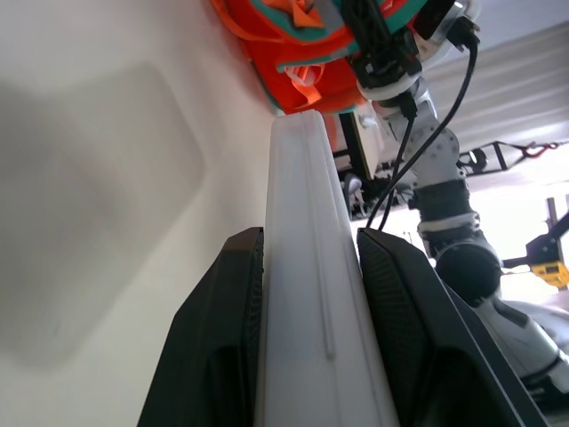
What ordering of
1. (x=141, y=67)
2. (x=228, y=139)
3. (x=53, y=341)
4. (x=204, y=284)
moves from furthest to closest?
(x=228, y=139), (x=141, y=67), (x=53, y=341), (x=204, y=284)

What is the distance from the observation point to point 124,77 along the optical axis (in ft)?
0.682

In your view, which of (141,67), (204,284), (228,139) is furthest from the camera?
(228,139)

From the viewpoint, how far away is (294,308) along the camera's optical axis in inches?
3.19

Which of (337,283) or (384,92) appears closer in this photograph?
(337,283)

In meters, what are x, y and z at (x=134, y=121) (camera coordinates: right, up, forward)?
(-0.090, 0.056, 0.210)

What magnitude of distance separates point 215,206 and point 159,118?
0.247 feet

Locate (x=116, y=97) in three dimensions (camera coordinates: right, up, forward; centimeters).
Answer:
(-9.7, 6.8, 20.1)

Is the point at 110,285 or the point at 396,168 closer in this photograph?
the point at 110,285

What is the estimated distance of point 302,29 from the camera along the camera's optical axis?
1.029 feet

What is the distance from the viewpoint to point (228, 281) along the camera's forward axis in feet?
0.227

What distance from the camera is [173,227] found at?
22.2 cm

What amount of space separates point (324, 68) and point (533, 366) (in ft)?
1.264

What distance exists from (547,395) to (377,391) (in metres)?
0.392

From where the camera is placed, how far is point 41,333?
13.7 cm

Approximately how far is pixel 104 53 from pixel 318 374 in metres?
0.210

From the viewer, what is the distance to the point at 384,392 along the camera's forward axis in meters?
0.066

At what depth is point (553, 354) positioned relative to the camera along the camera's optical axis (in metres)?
0.347

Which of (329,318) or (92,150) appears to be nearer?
(329,318)

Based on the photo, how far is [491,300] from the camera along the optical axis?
0.348m

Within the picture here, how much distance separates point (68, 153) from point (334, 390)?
16.5 cm

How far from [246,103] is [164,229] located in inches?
6.98

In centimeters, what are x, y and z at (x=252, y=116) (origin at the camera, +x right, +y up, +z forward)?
(-3.1, 9.7, 34.9)
